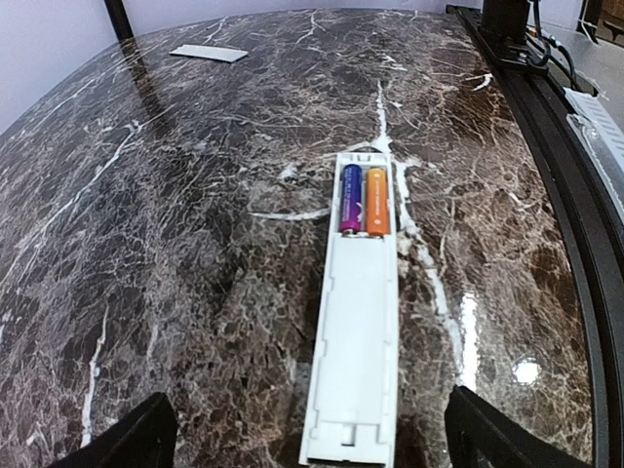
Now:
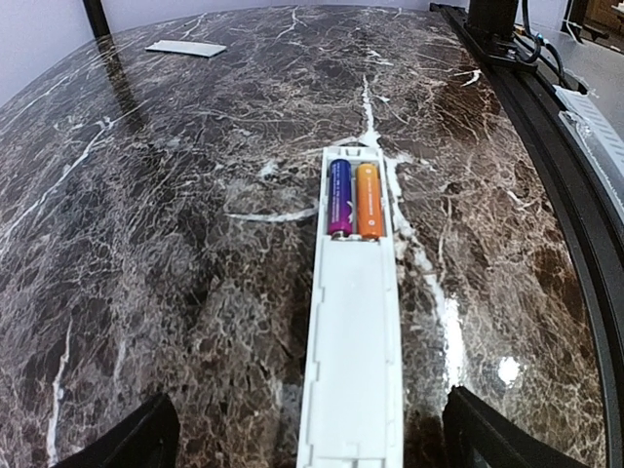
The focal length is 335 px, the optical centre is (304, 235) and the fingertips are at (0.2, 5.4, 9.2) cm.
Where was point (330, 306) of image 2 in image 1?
[338, 294]
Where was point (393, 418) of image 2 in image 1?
[388, 391]
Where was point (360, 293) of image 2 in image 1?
[364, 284]
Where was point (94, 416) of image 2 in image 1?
[127, 391]
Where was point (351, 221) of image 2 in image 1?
[360, 220]
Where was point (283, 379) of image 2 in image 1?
[297, 358]
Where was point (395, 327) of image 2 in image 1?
[394, 313]
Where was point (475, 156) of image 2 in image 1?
[480, 160]
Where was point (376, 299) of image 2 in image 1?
[379, 289]
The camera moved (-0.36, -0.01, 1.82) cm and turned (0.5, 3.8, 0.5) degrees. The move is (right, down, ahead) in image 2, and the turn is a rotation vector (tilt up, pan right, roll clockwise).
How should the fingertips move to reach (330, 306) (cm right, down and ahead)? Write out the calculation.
Same point in image 1: (338, 294)
Lens distortion: small
Without the rotation = (338, 294) rotated by (-0.5, -3.8, -0.5) degrees = (316, 297)
Parallax in x = 316 - 330 = -14 px
Pixels from centre = 316 - 304 = 12 px
Depth = (focal length × move right - pixels from centre × move ahead) / parallax = (335 × (-0.36) - 12 × 1.82) / (-14) = (-120.6 - 21.84) / (-14) = -142.44 / (-14) = 10.2 cm
Right of the camera = (x - centre x) × depth / focal length = (330 - 304) × 10.2 / 335 = 0.8 cm
Down from the camera = (y - centre y) × depth / focal length = (306 - 235) × 10.2 / 335 = 2.2 cm
Offset = (right, down, depth) - fingertips = (0.8, 2.2, 10.2) - (0.2, 5.4, 9.2) = (0.6, -3.2, 1.0) cm
Between the fingers? no
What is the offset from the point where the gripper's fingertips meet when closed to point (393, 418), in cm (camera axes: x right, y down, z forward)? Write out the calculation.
Same point in image 1: (388, 391)
Lens distortion: noticeable, but triangulation still works here
Without the rotation = (388, 391) rotated by (-0.5, -3.8, -0.5) degrees = (366, 392)
Parallax in x = 366 - 393 = -27 px
Pixels from centre = 366 - 304 = 62 px
Depth = (focal length × move right - pixels from centre × move ahead) / parallax = (335 × (-0.36) - 62 × 1.82) / (-27) = (-120.6 - 112.84) / (-27) = -233.44 / (-27) = 8.6 cm
Right of the camera ≈ 2.6 cm
Down from the camera ≈ 5.4 cm
Offset = (right, down, depth) - fingertips = (2.6, 5.4, 8.6) - (0.2, 5.4, 9.2) = (2.4, 0.0, -0.6) cm
Between the fingers? maybe
